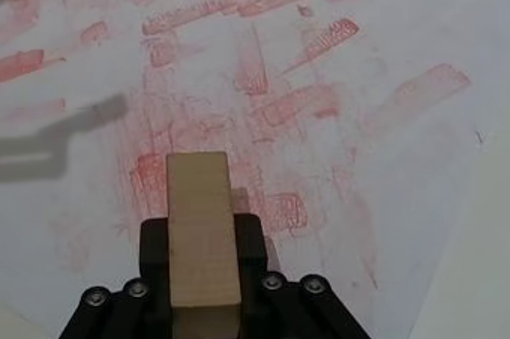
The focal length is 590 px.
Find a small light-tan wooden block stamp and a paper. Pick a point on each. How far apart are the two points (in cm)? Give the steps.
Small light-tan wooden block stamp: pixel (206, 284), depth: about 14.8 cm
Paper: pixel (102, 21), depth: about 24.2 cm
Offset across the image: about 8.6 cm
Depth offset = 24.2 - 14.8 = 9.4 cm
Straight-line distance = sqrt(offset across the image^2 + depth offset^2) = sqrt(8.6^2 + 9.4^2) = 12.7 cm
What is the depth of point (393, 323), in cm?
15.7
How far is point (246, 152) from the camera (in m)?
0.194
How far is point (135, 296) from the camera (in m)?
0.144
